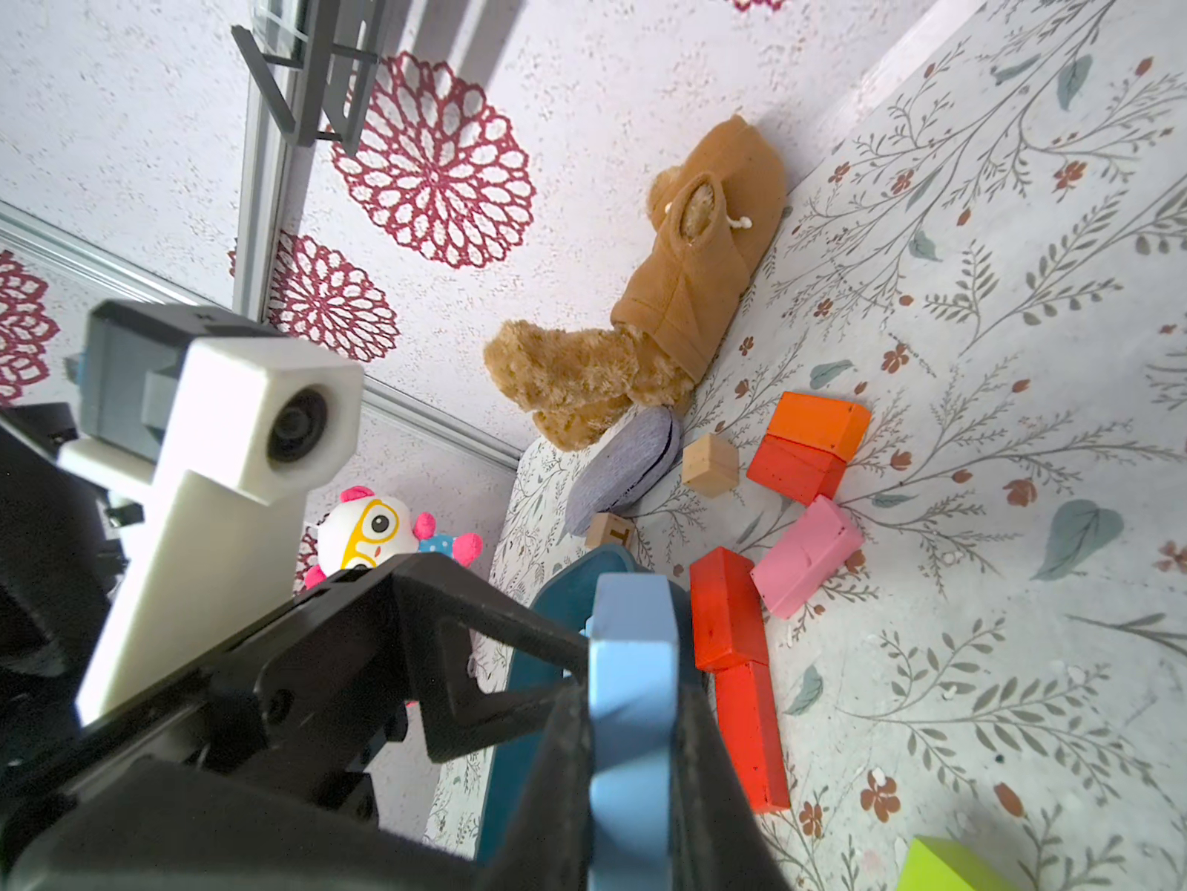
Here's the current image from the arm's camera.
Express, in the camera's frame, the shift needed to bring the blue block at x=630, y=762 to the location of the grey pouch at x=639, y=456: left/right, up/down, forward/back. 0.007 metres right, then 0.032 metres up, then 0.341 metres forward.
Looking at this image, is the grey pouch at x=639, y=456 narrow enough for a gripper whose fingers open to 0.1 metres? Yes.
